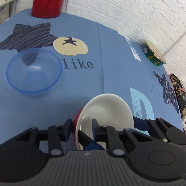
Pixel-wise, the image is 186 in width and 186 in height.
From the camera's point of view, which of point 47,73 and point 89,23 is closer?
point 47,73

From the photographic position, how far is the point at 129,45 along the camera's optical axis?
1.518 ft

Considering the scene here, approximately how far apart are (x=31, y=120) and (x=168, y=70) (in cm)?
93.1

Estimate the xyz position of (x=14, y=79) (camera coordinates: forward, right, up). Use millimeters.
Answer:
(154, -142, 25)

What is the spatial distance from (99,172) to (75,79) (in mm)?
207

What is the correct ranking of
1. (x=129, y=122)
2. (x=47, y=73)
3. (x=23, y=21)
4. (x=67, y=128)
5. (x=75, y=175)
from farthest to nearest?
(x=23, y=21) → (x=47, y=73) → (x=129, y=122) → (x=67, y=128) → (x=75, y=175)

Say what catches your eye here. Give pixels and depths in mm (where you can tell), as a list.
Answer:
- blue printed tablecloth [113,49]: 366 mm
- green tin [154,55]: 439 mm
- red jug [47,8]: 294 mm
- clear blue bowl [34,72]

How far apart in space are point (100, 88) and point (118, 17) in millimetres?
426

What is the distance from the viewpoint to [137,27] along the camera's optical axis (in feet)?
1.521

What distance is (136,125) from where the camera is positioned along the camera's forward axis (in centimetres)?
16.7

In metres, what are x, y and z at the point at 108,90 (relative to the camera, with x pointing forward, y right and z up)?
(0.258, 0.038, 0.006)

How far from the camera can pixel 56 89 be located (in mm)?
204

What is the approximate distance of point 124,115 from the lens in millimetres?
172

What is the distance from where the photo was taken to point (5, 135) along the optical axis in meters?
0.123

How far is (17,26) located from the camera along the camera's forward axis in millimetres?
245

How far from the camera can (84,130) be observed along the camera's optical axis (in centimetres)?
16.3

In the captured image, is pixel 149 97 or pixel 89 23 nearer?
pixel 149 97

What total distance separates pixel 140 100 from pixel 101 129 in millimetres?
227
